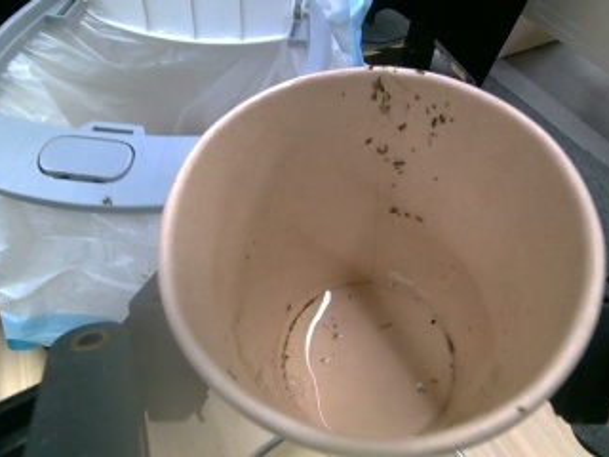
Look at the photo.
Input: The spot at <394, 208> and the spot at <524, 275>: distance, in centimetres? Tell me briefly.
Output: Approximately 4.7 centimeters.
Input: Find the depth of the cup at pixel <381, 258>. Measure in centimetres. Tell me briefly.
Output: The depth is 15.6 centimeters.
